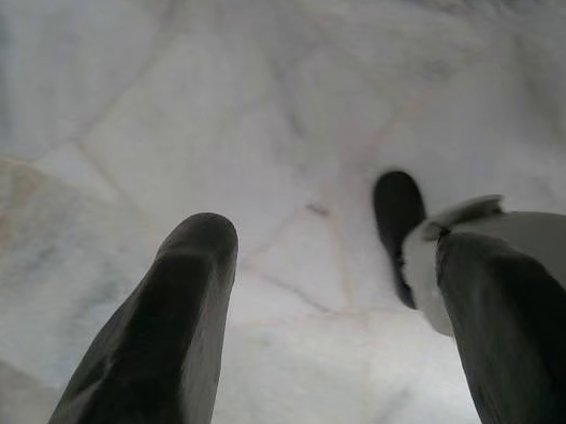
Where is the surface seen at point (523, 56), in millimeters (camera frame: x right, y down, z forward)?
(333, -215, 581)

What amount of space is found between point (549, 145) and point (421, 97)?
19.0 centimetres

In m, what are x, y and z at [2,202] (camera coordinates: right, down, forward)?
(-0.451, -0.016, 0.715)

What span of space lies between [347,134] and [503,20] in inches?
10.38

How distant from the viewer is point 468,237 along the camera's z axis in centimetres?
9.3

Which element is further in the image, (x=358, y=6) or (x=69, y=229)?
(x=69, y=229)

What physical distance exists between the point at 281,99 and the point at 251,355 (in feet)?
1.281

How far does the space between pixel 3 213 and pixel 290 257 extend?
470mm

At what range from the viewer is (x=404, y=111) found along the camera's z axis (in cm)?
60.9

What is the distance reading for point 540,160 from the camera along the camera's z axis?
59.4 centimetres

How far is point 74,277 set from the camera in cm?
71.0

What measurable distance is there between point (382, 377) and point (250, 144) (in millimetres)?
399

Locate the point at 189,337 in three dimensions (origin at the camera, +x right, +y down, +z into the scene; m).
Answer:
(-0.013, 0.017, 0.062)

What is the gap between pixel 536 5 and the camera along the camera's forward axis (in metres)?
0.570

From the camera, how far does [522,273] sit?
0.242 feet

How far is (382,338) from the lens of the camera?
0.651 metres

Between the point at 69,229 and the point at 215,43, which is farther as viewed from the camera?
the point at 69,229

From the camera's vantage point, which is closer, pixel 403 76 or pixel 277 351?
pixel 403 76

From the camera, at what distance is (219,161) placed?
0.654m

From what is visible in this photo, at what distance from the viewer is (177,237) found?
8.8 cm

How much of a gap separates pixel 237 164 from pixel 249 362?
0.303m
